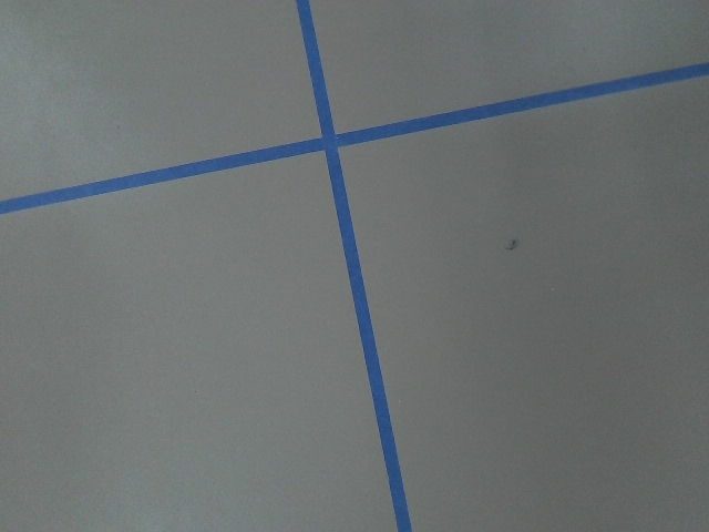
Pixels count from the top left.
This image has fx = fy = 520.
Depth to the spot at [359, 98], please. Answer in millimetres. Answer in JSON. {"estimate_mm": 398}
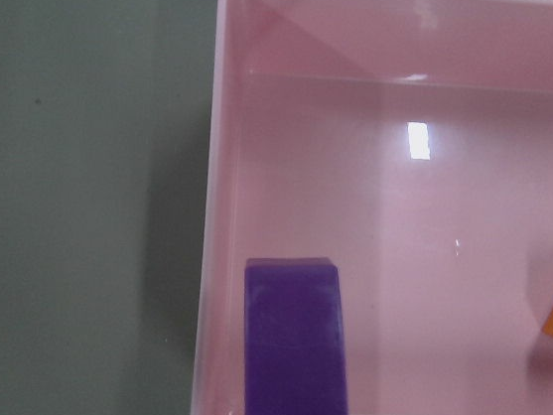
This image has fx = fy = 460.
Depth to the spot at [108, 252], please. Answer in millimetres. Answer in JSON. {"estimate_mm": 306}
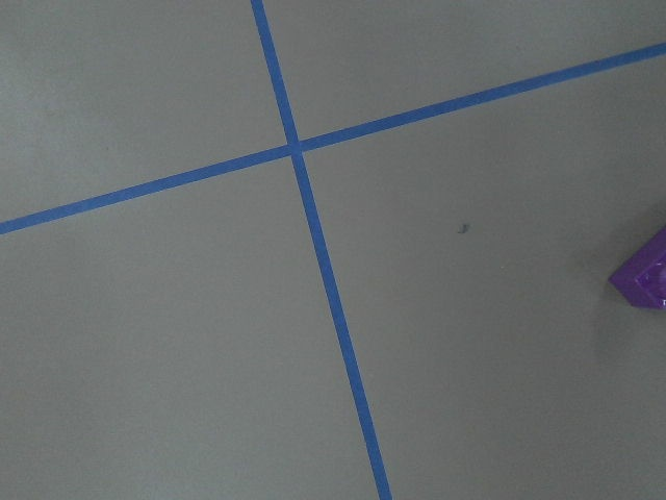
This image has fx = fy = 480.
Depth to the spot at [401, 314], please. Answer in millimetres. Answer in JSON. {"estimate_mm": 406}
